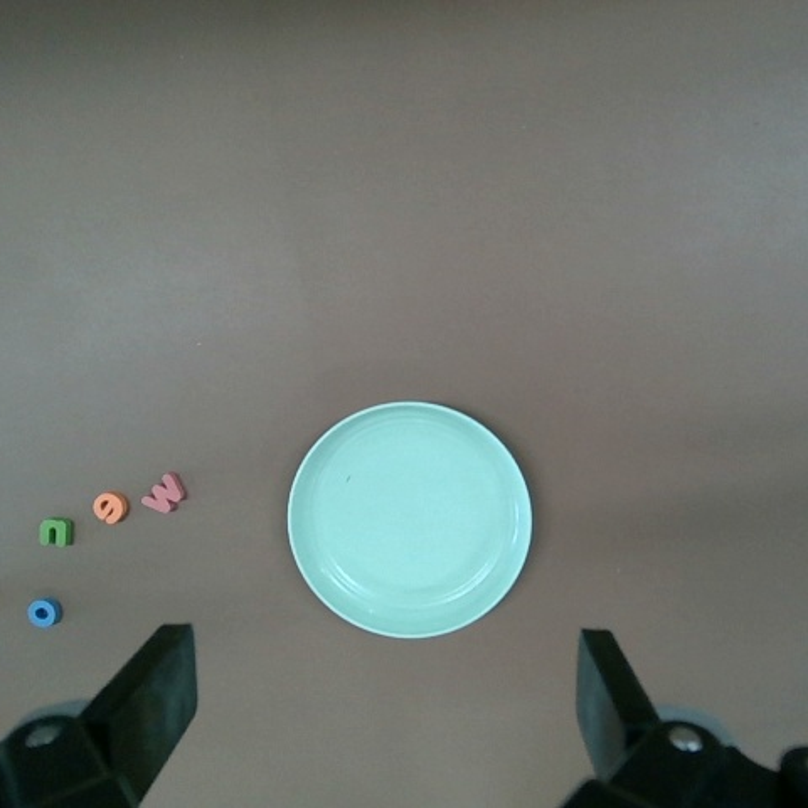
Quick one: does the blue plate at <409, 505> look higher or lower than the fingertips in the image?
Higher.
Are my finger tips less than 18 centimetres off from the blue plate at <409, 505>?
Nope.
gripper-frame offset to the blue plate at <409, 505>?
Left by 0.7 centimetres / down by 6.8 centimetres / forward by 37.9 centimetres.
